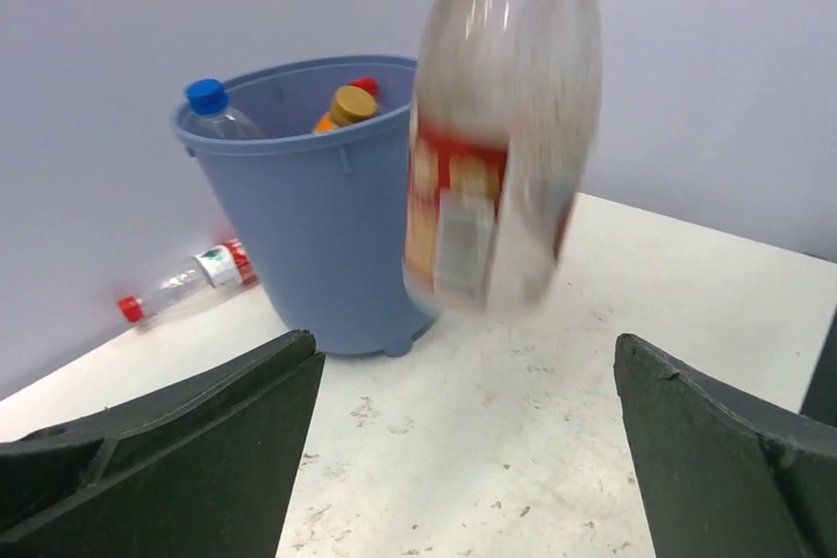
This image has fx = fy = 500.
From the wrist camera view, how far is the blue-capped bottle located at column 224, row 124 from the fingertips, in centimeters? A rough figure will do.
Estimated at 38 centimeters.

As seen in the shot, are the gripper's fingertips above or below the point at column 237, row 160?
In the shot, the gripper's fingertips are below the point at column 237, row 160.

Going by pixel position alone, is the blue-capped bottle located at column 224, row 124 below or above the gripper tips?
In the picture, the blue-capped bottle located at column 224, row 124 is above the gripper tips.

